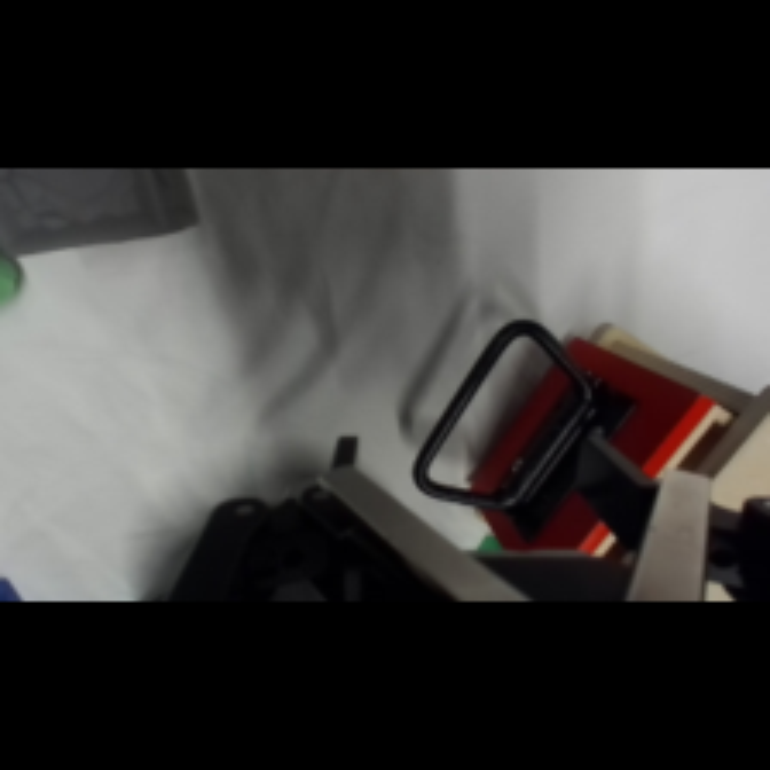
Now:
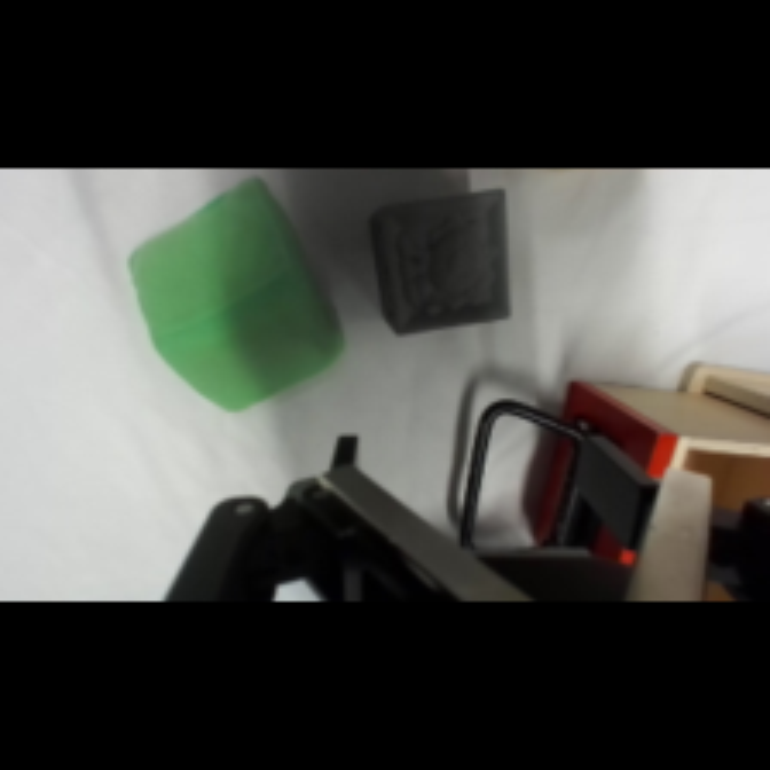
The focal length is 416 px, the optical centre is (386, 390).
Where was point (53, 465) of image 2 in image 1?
out of view
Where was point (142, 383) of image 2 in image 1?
out of view
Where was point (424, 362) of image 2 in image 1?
[148, 299]
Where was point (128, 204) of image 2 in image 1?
out of view
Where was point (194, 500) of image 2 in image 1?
out of view
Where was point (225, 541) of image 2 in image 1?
on the gripper
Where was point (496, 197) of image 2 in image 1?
out of view
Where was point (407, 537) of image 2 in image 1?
on the gripper
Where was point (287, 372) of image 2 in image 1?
out of view
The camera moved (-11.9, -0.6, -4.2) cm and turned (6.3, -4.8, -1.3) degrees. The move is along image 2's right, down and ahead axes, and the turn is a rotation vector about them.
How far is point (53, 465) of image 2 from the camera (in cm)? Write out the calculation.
Same point in image 1: out of view, so can't triangulate
Depth by eye ≈ 24.7 cm
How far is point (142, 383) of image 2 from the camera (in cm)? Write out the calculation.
Same point in image 1: out of view, so can't triangulate
Depth by eye ≈ 23.9 cm
